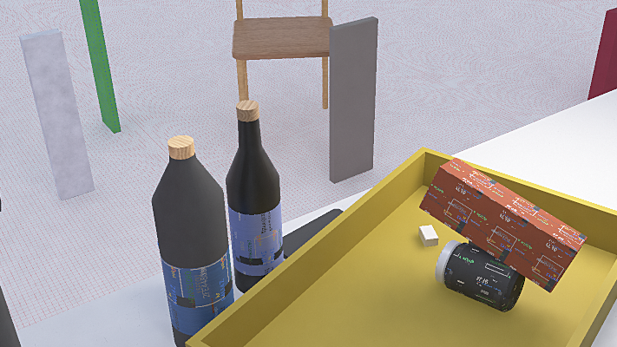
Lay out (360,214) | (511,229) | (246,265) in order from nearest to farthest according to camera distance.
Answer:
1. (511,229)
2. (246,265)
3. (360,214)

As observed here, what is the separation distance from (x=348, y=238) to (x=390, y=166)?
183.6 centimetres

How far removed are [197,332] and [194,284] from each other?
62 millimetres

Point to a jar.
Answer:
(478, 276)

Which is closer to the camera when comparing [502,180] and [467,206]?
[467,206]

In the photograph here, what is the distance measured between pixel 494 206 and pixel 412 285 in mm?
188

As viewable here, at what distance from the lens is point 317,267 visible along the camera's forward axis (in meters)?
1.066

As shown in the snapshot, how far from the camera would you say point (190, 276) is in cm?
87.9

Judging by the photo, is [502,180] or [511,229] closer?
[511,229]

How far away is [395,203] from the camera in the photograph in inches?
48.24

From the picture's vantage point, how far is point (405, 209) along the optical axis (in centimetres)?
123.4

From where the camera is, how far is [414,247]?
114.2cm

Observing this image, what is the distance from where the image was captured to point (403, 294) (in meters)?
1.047

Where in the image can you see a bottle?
(192, 241)

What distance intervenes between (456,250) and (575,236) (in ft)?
0.545

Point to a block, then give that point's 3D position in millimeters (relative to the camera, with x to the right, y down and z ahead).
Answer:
[428, 236], at (196, 103, 1139)

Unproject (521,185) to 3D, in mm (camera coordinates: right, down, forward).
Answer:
(358, 20, 1168)

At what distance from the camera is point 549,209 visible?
115.4 cm

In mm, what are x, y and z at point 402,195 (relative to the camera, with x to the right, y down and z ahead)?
(166, 39, 1239)

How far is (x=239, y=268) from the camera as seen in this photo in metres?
1.040
